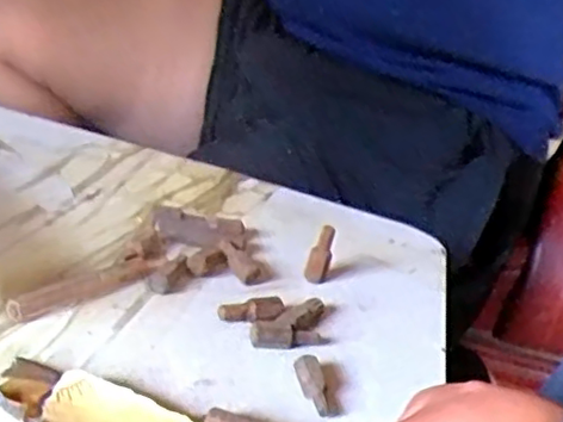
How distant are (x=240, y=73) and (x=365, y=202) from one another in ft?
0.609

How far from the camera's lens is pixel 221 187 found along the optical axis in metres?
0.462

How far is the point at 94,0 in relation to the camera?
73.2 centimetres

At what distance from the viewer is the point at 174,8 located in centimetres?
79.4

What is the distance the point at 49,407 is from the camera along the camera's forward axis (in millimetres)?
250

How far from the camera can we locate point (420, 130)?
2.248ft

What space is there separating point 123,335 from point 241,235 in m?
0.108

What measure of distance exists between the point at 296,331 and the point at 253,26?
20.06 inches

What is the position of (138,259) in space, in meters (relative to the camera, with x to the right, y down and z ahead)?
(-0.066, 0.022, 0.340)

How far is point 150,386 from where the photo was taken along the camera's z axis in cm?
27.7

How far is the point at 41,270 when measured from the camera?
1.096ft

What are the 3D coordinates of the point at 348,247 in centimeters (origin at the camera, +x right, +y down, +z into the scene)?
(3.9, 2.1, 43.0)

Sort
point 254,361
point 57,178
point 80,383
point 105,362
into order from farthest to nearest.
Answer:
1. point 57,178
2. point 254,361
3. point 105,362
4. point 80,383

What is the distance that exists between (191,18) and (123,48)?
0.091m

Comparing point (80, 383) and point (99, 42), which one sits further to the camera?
point (99, 42)

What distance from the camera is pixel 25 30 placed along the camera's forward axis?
0.690 m

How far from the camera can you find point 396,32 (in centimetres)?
71.6

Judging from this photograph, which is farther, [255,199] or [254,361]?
[255,199]

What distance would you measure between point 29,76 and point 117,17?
4.25 inches

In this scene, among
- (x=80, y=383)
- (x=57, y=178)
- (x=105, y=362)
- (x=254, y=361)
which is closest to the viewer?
(x=80, y=383)

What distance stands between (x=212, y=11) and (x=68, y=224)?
0.496 metres

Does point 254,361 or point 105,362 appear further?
point 254,361

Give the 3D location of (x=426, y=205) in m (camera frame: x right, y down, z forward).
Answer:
(0.133, -0.005, 0.691)
